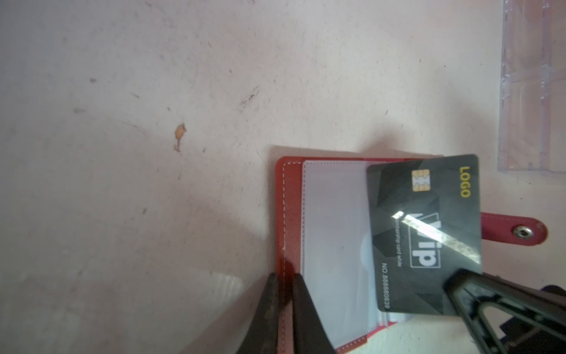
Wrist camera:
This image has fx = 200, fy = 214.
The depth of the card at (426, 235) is 11.3 cm.
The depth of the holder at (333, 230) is 10.6 cm.
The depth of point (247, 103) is 9.1 cm.
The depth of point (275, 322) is 6.9 cm.
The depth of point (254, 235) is 9.3 cm.
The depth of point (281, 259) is 9.6 cm.
